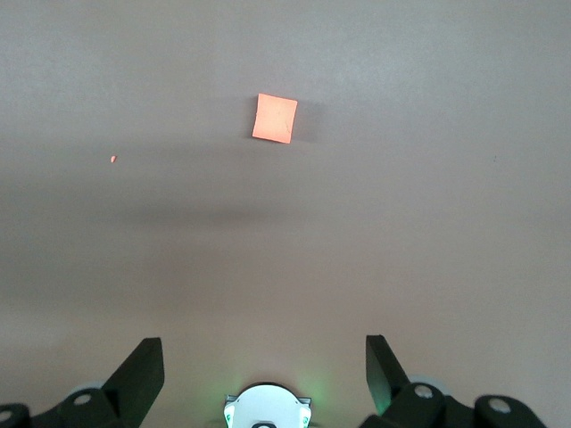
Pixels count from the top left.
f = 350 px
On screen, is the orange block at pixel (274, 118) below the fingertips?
No.
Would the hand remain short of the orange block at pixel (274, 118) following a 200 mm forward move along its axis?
Yes.
